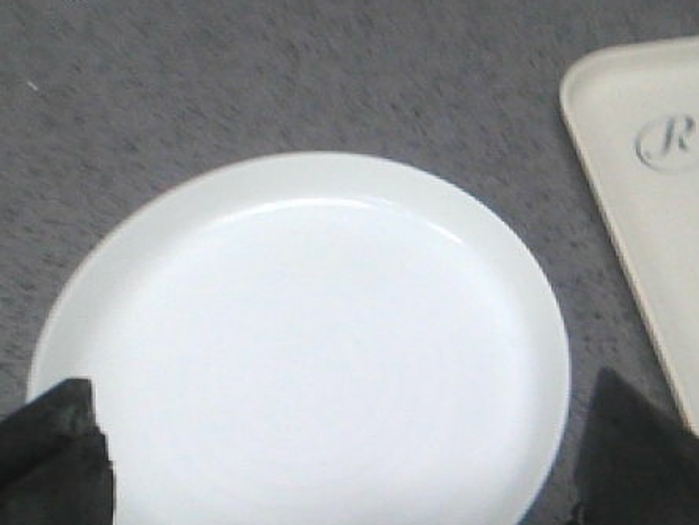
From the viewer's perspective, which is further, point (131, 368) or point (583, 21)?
point (583, 21)

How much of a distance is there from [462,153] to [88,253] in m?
0.168

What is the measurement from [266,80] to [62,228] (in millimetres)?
121

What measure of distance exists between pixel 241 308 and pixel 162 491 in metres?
0.075

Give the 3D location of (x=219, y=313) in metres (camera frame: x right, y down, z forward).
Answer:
(-0.051, 0.020, 0.303)

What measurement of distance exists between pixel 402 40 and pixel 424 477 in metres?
0.227

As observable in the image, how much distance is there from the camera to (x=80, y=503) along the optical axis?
94 mm

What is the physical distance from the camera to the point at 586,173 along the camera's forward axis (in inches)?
12.70

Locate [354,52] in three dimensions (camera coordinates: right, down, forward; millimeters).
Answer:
(2, -106, 388)

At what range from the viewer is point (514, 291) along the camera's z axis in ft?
0.947

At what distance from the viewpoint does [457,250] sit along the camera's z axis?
1.004 feet

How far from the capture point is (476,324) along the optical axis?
11.54 inches

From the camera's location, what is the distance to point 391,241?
1.036 ft

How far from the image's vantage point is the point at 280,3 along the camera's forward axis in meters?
0.414

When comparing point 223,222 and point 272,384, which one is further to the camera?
point 223,222

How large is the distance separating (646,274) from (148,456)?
0.198 meters

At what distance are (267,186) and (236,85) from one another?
7.9 centimetres

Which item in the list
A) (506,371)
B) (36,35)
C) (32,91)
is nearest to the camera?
(506,371)

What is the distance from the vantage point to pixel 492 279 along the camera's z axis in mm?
296

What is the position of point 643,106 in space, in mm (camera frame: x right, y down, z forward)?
(133, -71, 351)

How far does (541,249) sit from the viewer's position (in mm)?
314

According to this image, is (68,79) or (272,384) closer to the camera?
(272,384)

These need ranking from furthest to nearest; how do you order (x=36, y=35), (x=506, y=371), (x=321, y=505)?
(x=36, y=35) → (x=506, y=371) → (x=321, y=505)
